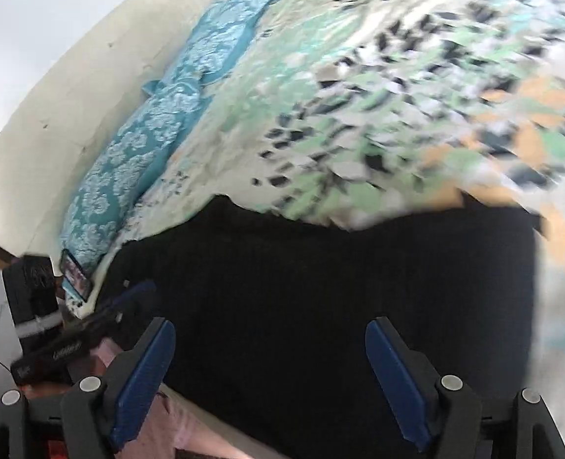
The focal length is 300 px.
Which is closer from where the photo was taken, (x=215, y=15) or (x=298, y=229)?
(x=298, y=229)

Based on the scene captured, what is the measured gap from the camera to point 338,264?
244mm

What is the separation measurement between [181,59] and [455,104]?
109.1 cm

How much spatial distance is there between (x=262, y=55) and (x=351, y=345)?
80.5 centimetres

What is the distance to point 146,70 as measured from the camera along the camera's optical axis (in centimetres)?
109.7

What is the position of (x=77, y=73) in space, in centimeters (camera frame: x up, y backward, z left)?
(62.5, -87.6, 78.8)

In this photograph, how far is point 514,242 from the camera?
6.28 inches

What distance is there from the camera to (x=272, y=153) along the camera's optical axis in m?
0.449

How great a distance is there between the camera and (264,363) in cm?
24.6

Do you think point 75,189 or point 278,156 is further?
point 75,189

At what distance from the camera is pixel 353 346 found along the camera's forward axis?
0.655 ft

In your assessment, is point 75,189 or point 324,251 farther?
point 75,189

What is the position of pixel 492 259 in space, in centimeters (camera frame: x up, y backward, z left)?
(-1.8, -16.5, -13.8)

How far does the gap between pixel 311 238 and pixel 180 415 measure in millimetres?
349

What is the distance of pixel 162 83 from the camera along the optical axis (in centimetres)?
107.6

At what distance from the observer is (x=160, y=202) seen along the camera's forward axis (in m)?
0.654

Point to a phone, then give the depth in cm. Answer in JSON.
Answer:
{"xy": [75, 277], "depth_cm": 71.1}

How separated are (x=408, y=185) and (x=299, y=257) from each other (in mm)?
120
